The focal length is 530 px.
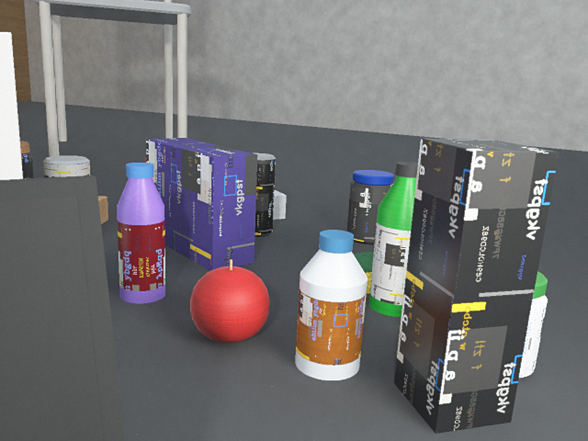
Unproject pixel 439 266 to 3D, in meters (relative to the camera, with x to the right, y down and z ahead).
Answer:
(0.108, 0.034, 0.396)

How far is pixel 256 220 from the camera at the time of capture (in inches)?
34.62

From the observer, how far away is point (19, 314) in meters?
0.218

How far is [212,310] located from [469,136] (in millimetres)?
2505

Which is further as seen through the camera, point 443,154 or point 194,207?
point 194,207

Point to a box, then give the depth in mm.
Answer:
(206, 199), 708 mm

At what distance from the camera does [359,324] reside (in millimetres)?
473

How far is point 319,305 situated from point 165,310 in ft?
0.709

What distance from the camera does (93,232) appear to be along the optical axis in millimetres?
235

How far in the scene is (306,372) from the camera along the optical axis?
1.576 feet

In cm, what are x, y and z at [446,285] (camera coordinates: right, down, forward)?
(11.1, 4.7, 38.7)

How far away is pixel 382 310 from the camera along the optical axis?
2.020 ft

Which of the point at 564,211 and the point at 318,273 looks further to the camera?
the point at 564,211

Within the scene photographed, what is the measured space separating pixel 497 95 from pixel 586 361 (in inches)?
92.89

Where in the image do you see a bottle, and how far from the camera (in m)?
[393, 242], 0.592 m

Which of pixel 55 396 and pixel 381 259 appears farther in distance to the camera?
pixel 381 259

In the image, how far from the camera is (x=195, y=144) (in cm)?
78.9

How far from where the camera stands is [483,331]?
1.293 feet

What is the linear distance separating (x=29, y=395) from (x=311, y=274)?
10.83 inches
